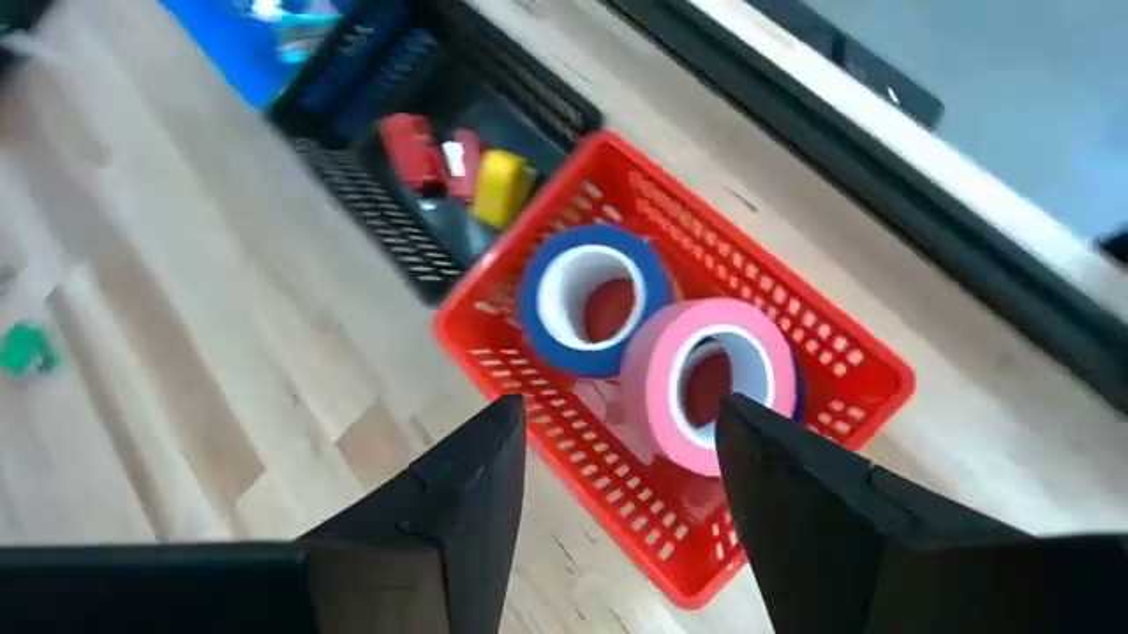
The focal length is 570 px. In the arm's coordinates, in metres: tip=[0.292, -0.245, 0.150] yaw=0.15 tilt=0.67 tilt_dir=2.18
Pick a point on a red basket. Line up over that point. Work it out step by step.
Red basket: pixel (829, 361)
Where the gripper would land: (693, 430)
Error right in the picture ≈ 0.050 m
Error up in the picture ≈ 0.028 m
Picture right, in the arm's axes = (cos(yaw), sin(yaw)) = (cos(0.15), sin(0.15)) = (0.989, 0.149)
Picture up, in the arm's axes = (-sin(yaw), cos(yaw)) = (-0.149, 0.989)
Move = error right × picture right + error up × picture up = 0.050 × (0.989, 0.149) + 0.028 × (-0.149, 0.989) = (0.045, 0.035) m
New position = tip + move = (0.292, -0.245) + (0.045, 0.035) = (0.337, -0.210) m
Distance to move = √(0.045² + 0.035²) = 0.057 m
Lined up to begin with (within 0.02 m)? 0.057 ≥ 0.02, so no
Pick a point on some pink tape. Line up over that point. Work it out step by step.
Pink tape: pixel (714, 379)
Where the gripper would land: (693, 430)
Error right in the picture ≈ 0.005 m
Error up in the picture ≈ 0.020 m
Picture right, in the arm's axes = (cos(yaw), sin(yaw)) = (cos(0.15), sin(0.15)) = (0.989, 0.149)
Picture up, in the arm's axes = (-sin(yaw), cos(yaw)) = (-0.149, 0.989)
Move = error right × picture right + error up × picture up = 0.005 × (0.989, 0.149) + 0.020 × (-0.149, 0.989) = (0.002, 0.021) m
New position = tip + move = (0.292, -0.245) + (0.002, 0.021) = (0.294, -0.224) m
Distance to move = √(0.002² + 0.021²) = 0.021 m
Lined up to begin with (within 0.02 m)? 0.021 ≥ 0.02, so no
